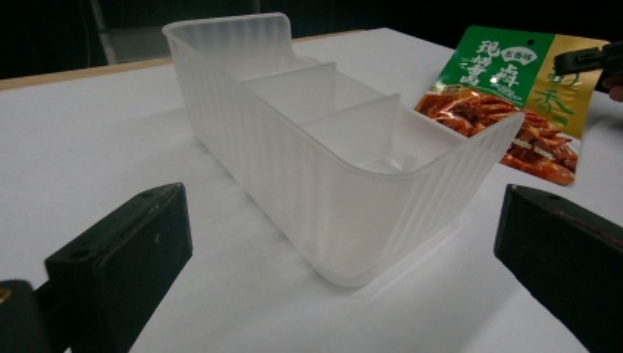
1. Check whether the spot at pixel [581, 294] lies at a greater depth than the spot at pixel [472, 169]. Yes or no?
no
2. As seen in the photo, which lies farther from the camera: the pouch at [507, 94] or the spot at pixel [366, 109]?
the pouch at [507, 94]
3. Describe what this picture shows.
A translucent plastic organizer with dividers sits on a white table between two dark gripper fingers, with a green and gold food packet at the upper right being touched by another black gripper.
4. Camera distance of the spot at pixel [115, 163]?
25.7 cm
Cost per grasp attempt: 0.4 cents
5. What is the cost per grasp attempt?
0.4 cents
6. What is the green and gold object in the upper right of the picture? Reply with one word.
Packet
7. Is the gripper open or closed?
The gripper is open.
